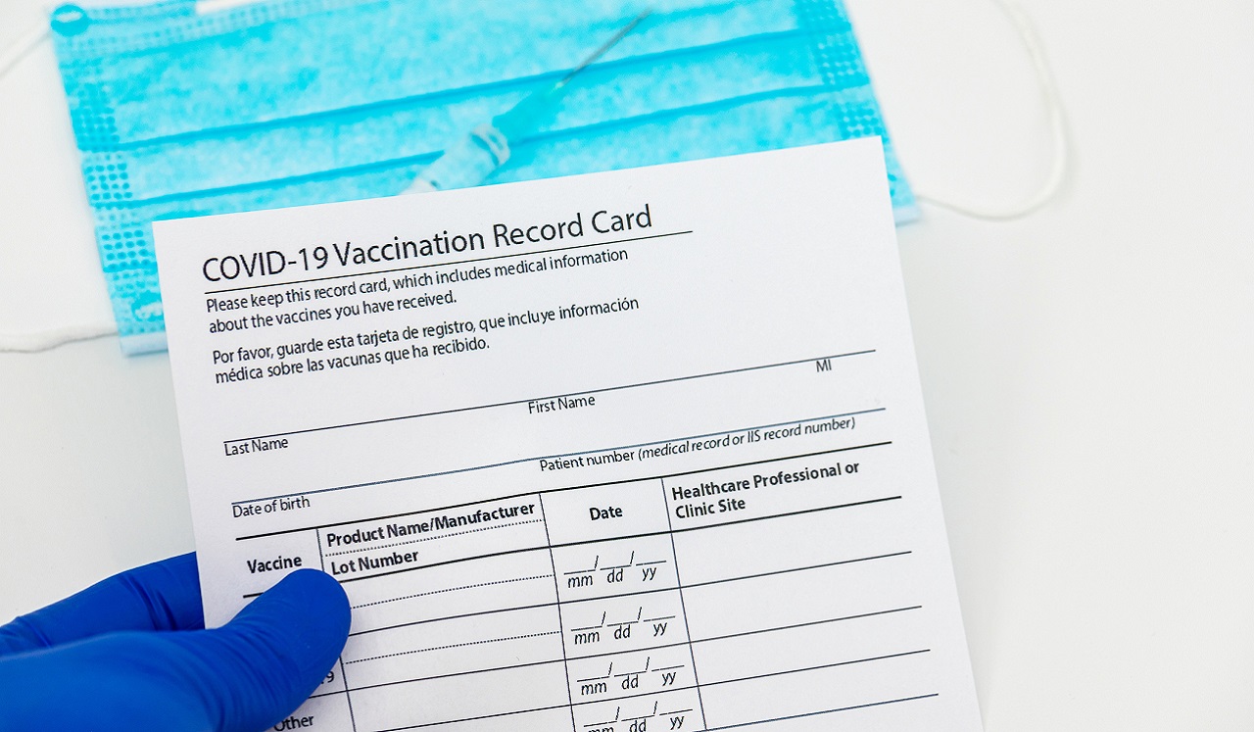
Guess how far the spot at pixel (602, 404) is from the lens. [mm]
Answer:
Estimated at 192 mm.
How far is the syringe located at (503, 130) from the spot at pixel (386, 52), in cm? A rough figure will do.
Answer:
My estimate is 3 cm.
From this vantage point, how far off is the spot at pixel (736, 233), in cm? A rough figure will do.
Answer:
Maybe 20 cm.
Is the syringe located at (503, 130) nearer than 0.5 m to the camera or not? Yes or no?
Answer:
yes
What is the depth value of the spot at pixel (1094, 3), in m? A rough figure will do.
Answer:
About 0.25 m.
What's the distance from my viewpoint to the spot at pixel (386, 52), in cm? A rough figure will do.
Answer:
It's about 24 cm away.
